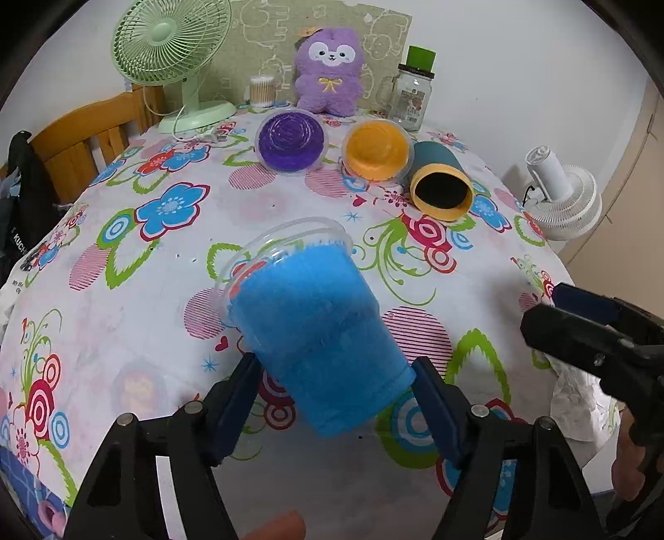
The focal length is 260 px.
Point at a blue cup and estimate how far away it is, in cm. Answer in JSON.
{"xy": [303, 306], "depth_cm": 9.3}
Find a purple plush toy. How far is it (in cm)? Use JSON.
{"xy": [335, 79], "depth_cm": 36.6}
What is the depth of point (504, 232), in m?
0.259
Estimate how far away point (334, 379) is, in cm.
9.1
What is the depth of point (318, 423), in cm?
9.2
